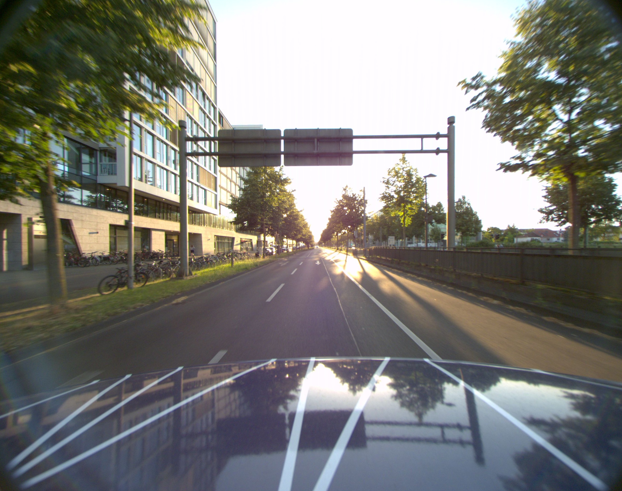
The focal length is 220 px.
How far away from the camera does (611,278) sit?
390 cm

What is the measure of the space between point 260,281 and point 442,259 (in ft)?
27.1

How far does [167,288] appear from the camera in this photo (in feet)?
27.7

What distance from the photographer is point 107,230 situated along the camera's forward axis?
20.1m

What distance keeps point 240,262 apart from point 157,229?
1469 centimetres

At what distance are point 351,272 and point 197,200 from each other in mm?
27523

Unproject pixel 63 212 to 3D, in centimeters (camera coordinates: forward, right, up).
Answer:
(1665, -1843, 245)

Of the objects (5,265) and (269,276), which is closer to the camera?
(269,276)

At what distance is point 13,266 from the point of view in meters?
14.4

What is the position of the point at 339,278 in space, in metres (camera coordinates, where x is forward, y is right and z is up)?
(10.85, 1.40, -1.66)

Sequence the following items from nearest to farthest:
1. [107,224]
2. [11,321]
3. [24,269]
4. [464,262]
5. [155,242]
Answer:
[11,321]
[464,262]
[24,269]
[107,224]
[155,242]

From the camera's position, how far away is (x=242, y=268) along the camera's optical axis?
1492 cm

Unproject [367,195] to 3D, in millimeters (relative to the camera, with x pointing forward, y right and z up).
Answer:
(33335, 8667, 7630)

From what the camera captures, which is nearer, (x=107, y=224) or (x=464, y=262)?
(x=464, y=262)

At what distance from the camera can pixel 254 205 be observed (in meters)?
22.9

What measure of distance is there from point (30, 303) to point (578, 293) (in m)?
15.2

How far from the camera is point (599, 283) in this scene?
4078mm

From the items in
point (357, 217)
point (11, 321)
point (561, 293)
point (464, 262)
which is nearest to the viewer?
point (561, 293)

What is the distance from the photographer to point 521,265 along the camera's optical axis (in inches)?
222

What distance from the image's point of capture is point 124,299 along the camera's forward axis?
6.77 metres

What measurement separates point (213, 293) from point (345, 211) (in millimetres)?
28788

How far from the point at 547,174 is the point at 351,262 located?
15.4 metres

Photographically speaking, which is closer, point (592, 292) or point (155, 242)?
point (592, 292)
